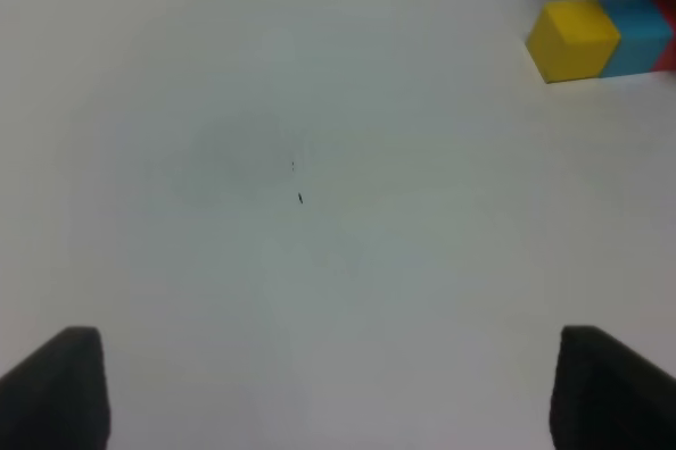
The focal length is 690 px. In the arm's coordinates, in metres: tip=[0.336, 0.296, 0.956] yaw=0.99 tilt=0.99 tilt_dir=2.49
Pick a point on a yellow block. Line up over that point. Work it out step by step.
Yellow block: at (574, 40)
Spot straight below the gripper: below the image
Error right in the image: about 0.184 m
Error up in the image: about 0.276 m
Image right, in the arm's axes = (cos(yaw), sin(yaw)) = (cos(0.99), sin(0.99)) = (0.549, 0.836)
Image up, in the arm's axes = (-sin(yaw), cos(yaw)) = (-0.836, 0.549)
Move = error right * image right + error up * image up = 0.184 * (0.549, 0.836) + 0.276 * (-0.836, 0.549) = (-0.130, 0.305) m
Goal = tip + move = (0.336, 0.296) + (-0.130, 0.305) = (0.206, 0.601) m
Distance to move = sqrt((-0.130)^2 + 0.305^2) = 0.332 m
Lined up already (within 0.02 m)? 0.332 >= 0.02, so no
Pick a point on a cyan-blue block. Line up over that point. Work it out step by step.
Cyan-blue block: at (639, 21)
Spot straight below the gripper: below the image
Error right in the image: about 0.231 m
Error up in the image: about 0.295 m
Image right, in the arm's axes = (cos(yaw), sin(yaw)) = (cos(0.99), sin(0.99)) = (0.549, 0.836)
Image up, in the arm's axes = (-sin(yaw), cos(yaw)) = (-0.836, 0.549)
Move = error right * image right + error up * image up = 0.231 * (0.549, 0.836) + 0.295 * (-0.836, 0.549) = (-0.120, 0.355) m
Goal = tip + move = (0.336, 0.296) + (-0.120, 0.355) = (0.216, 0.651) m
Distance to move = sqrt((-0.120)^2 + 0.355^2) = 0.375 m
Lined up already (within 0.02 m)? 0.375 >= 0.02, so no
